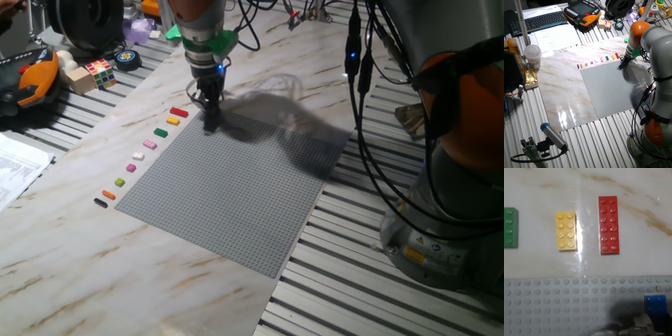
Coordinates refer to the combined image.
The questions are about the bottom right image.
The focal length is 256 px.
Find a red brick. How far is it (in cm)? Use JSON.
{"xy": [609, 216], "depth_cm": 21.9}
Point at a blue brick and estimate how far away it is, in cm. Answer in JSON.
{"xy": [656, 306], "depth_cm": 19.6}
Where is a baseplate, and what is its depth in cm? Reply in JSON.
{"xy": [513, 313], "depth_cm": 21.4}
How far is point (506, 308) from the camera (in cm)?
21.4
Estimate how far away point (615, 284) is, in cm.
21.9
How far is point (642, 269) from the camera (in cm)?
22.3
